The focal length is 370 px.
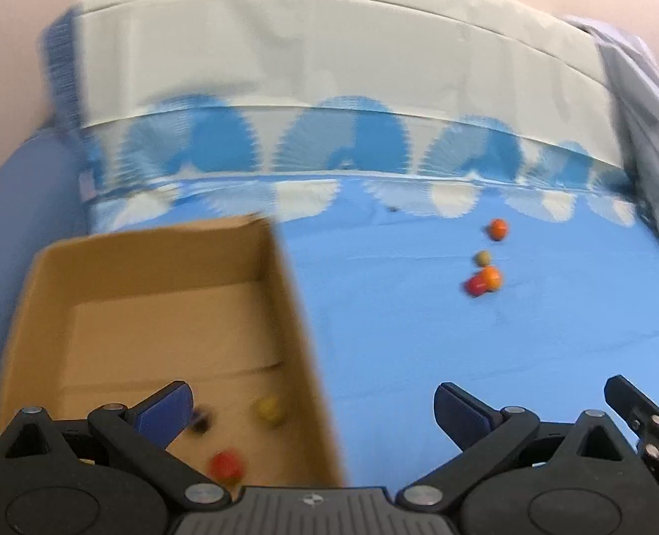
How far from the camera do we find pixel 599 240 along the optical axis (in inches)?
27.09

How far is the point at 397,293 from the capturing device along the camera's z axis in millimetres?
520

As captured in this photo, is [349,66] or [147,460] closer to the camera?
[147,460]

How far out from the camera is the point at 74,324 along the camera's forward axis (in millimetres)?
382

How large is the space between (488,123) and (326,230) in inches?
17.56

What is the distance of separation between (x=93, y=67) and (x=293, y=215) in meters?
0.458

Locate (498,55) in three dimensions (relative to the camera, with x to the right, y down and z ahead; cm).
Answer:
(35.6, -45.2, 63.3)

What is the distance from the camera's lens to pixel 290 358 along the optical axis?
1.195ft

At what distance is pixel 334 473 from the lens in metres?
0.228

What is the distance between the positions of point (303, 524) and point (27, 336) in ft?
1.233

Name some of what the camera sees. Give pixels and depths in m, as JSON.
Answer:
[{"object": "cardboard box", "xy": [160, 311], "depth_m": 0.420}]

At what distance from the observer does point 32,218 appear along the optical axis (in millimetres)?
382

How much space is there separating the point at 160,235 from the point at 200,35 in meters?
0.378

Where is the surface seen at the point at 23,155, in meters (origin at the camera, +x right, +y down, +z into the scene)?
(-0.523, -0.209, 0.460)

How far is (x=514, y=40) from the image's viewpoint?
0.619 m

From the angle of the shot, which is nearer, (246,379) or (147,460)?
(147,460)

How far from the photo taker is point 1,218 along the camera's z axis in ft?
1.134

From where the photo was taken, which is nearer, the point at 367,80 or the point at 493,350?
the point at 493,350
